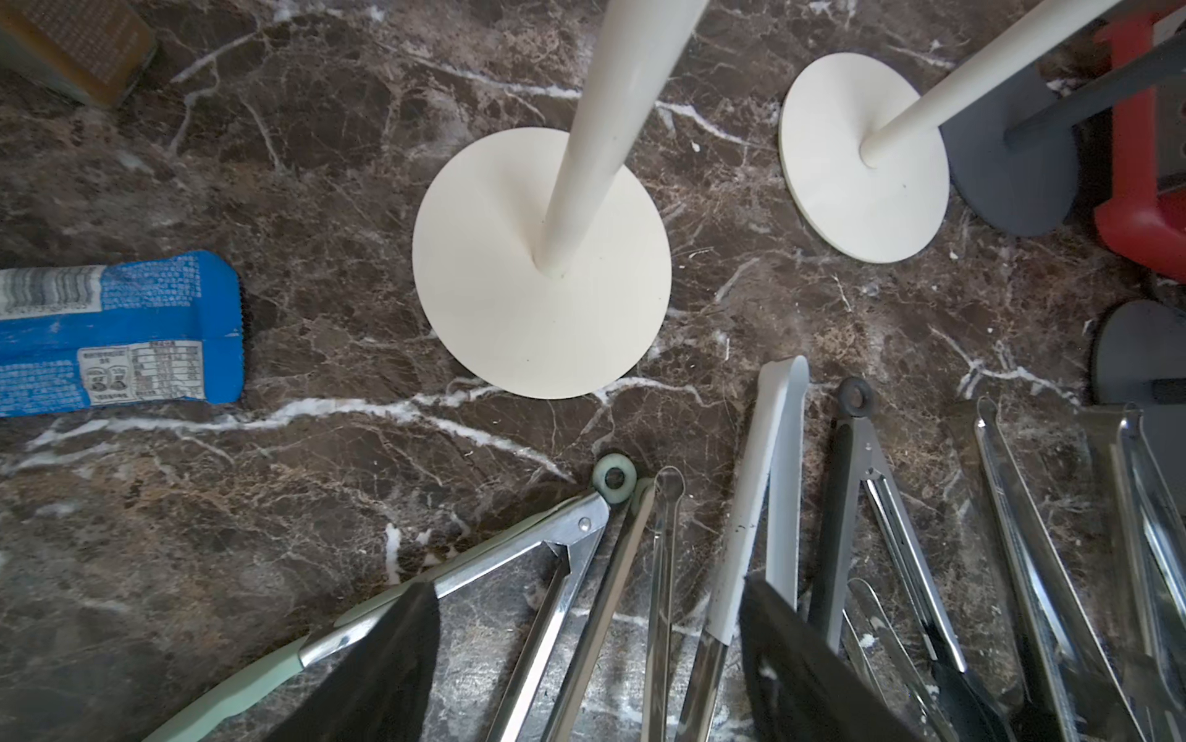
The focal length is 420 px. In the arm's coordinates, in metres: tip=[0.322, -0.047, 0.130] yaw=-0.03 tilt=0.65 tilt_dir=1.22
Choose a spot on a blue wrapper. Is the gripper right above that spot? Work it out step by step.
Blue wrapper: pixel (116, 334)
Where the gripper would land: (536, 517)
Gap right in the picture ≈ -0.171 m
Gap up in the picture ≈ 0.074 m
Picture right, in the arm's axes = (cos(yaw), sin(yaw)) = (cos(-0.03), sin(-0.03)) = (1.000, -0.030)
Picture up, in the arm's axes = (-sin(yaw), cos(yaw)) = (0.030, 1.000)
Move = gap right × picture right + gap up × picture up = -0.171 × (1.000, -0.030) + 0.074 × (0.030, 1.000) = (-0.169, 0.079) m
Target = tip + move = (0.322, -0.047) + (-0.169, 0.079) = (0.153, 0.032) m
Length of the move = √((-0.169)² + 0.079²) = 0.187 m
Lined up (within 0.02 m)? 0.187 ≥ 0.02, so no
